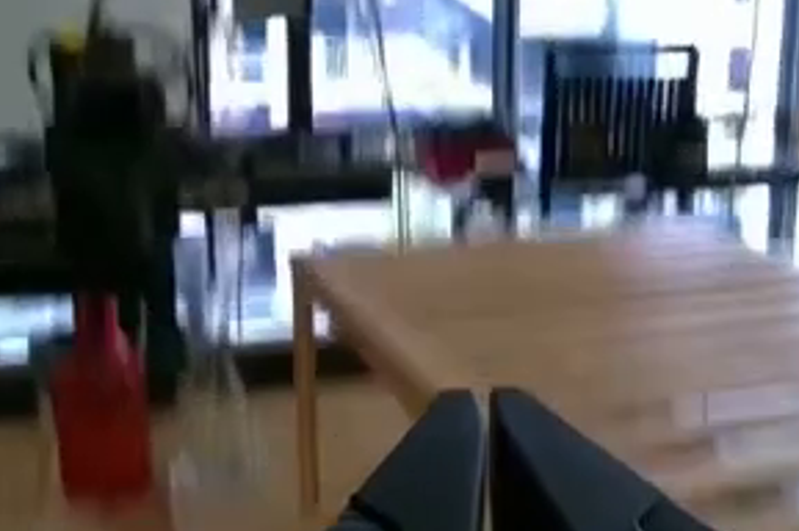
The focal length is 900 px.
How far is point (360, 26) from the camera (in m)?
3.671
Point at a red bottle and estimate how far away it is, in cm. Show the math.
Pixel: (95, 383)
Edges: (50, 403), (146, 390)
Apparent size = √((146 - 50)² + (403 - 390)²) = 97 px
Real size ≈ 6.1 cm
Distance = focal length · real size / apparent size = 900 · 6.1 / 97 = 56.6 cm
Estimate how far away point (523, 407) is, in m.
0.097
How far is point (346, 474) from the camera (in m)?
0.609
